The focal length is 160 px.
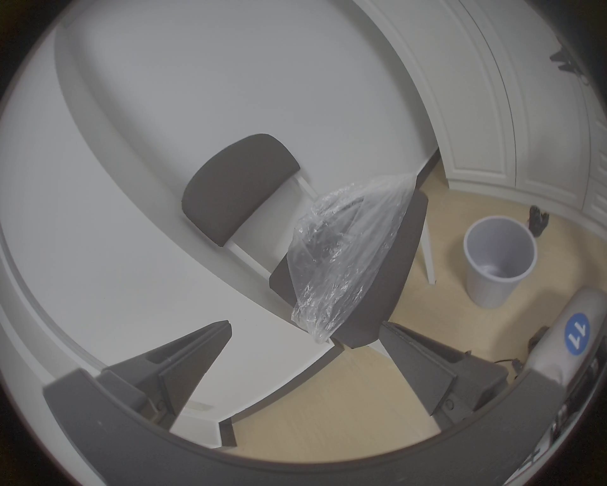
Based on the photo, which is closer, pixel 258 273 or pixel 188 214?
pixel 188 214

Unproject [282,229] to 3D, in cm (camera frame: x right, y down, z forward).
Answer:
(-8.5, -5.4, 65.1)

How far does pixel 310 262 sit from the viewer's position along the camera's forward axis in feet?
1.17

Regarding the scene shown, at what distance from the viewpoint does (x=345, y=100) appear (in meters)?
0.58

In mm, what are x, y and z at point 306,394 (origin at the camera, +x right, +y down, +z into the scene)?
(14, 647, 543)

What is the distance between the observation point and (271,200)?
1.964ft

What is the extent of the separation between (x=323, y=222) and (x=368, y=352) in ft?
1.74

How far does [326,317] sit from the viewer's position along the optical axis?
244 millimetres

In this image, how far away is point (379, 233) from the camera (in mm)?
295

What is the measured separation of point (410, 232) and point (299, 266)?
24.4 centimetres

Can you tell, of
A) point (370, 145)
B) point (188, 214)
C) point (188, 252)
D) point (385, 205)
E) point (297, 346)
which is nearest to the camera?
point (188, 252)

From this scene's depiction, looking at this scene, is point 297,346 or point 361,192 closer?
point 361,192

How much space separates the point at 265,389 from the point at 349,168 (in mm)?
1035

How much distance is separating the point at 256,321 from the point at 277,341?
11.6 cm

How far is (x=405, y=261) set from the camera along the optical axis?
255 millimetres

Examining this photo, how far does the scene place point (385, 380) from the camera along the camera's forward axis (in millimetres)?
427

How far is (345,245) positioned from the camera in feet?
1.07

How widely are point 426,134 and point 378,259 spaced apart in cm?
121.8

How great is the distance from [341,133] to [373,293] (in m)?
0.68

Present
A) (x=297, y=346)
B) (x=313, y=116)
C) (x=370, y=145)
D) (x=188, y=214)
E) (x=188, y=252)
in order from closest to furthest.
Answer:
(x=188, y=252) < (x=188, y=214) < (x=297, y=346) < (x=313, y=116) < (x=370, y=145)

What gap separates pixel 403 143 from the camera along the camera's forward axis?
0.78 metres

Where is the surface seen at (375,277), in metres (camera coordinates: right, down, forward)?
(0.123, 0.058, 0.263)

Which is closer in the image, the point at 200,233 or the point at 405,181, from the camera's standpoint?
the point at 405,181
